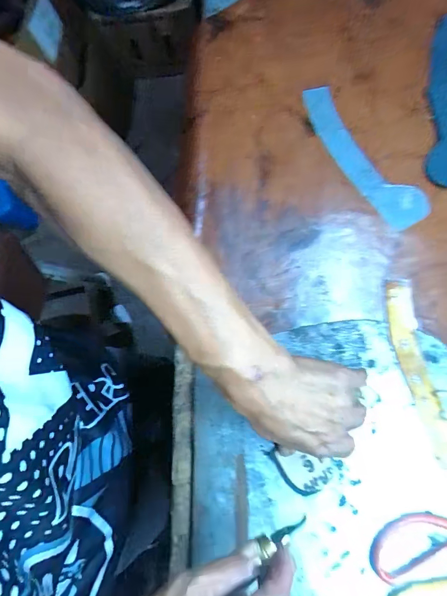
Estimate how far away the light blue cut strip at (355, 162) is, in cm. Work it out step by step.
Endpoints: (302, 95), (419, 222)
Physical size ≈ 20.1 cm
Size in pixels = √((419 - 302)² + (222 - 95)²) = 173 px
Focal length ≈ 380 px
Distance from the camera = focal length × physical size / size in pixels = 380 × 20.1 / 173 = 44.2 cm
